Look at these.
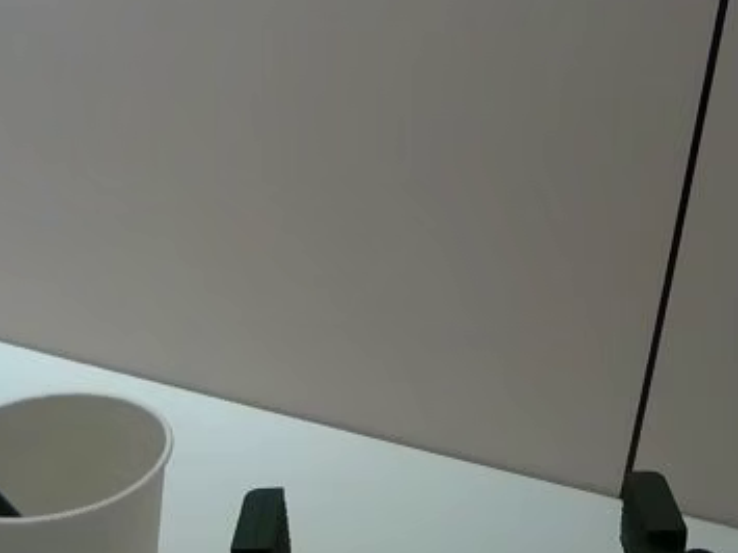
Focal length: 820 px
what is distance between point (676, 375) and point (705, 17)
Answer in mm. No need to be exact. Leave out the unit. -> 195
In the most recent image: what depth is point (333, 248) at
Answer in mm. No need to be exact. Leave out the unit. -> 516
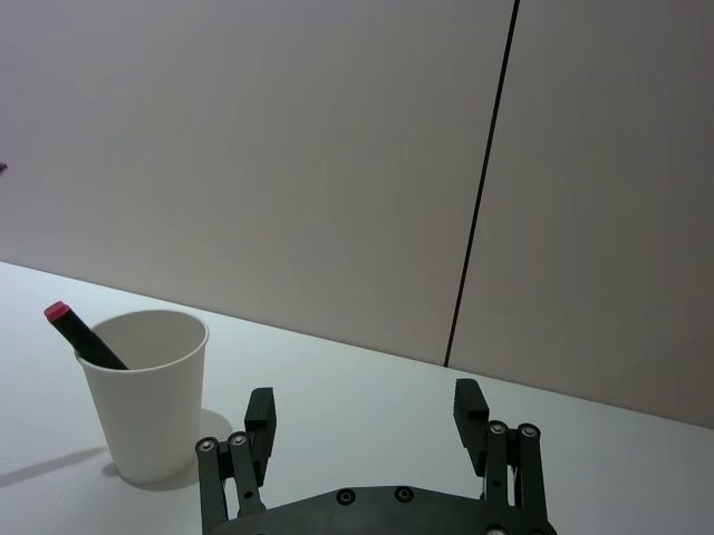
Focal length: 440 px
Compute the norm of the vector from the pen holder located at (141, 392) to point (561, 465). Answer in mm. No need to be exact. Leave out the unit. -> 356
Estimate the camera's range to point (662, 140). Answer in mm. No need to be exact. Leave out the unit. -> 371
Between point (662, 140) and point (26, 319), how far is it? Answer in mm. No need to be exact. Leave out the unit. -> 696
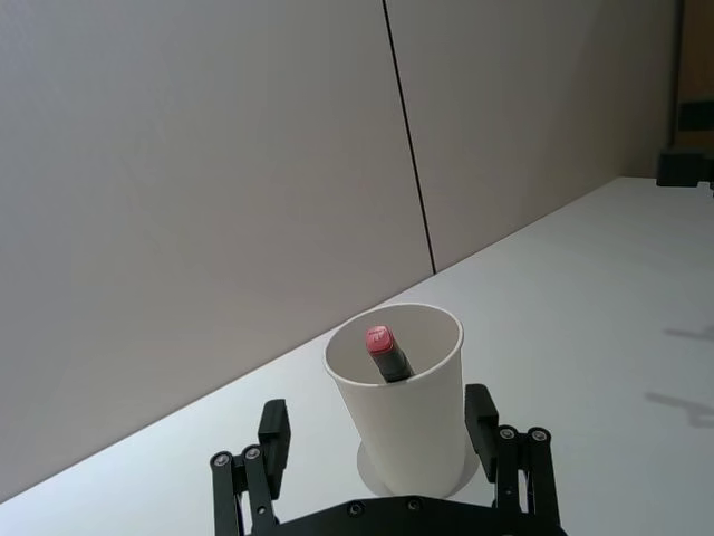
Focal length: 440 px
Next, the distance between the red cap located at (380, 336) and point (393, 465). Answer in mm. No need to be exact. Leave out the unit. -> 116
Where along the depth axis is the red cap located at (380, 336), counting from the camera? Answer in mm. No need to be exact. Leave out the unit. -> 216
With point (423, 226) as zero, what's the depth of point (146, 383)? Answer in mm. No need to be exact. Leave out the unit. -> -128
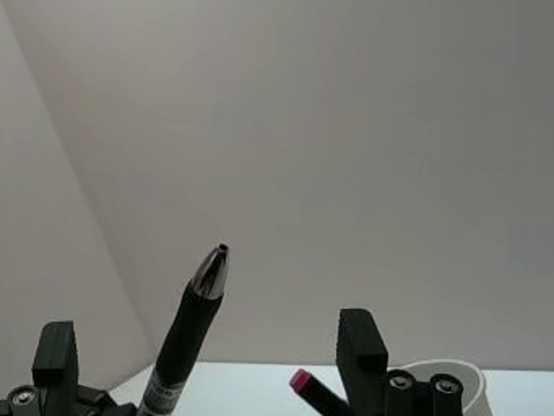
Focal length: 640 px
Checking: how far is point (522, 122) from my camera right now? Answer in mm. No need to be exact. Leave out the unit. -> 521
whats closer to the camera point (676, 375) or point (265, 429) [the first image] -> point (676, 375)
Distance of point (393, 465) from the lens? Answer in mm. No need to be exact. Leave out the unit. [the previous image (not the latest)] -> 282
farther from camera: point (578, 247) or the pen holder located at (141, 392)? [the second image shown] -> point (578, 247)
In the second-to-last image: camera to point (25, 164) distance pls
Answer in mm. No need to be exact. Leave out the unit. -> 345
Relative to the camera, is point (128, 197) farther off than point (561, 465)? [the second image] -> yes
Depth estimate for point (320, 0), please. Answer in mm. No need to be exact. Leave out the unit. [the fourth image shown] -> 590
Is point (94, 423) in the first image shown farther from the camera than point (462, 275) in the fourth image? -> no
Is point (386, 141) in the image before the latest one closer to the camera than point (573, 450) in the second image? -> no
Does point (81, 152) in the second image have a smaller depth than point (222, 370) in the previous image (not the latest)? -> no
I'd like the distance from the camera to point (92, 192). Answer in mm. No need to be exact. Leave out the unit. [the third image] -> 374
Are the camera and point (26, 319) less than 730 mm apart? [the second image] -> yes
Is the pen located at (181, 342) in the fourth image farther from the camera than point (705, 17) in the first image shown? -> no
